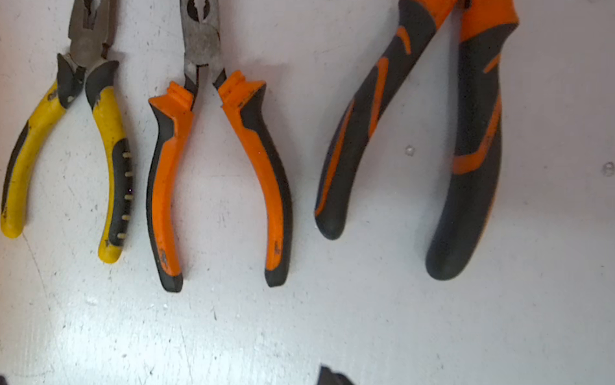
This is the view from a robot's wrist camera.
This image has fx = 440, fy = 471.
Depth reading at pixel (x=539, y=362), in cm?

24.2 cm

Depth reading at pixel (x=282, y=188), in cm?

21.3 cm

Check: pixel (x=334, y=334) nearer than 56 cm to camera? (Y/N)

Y

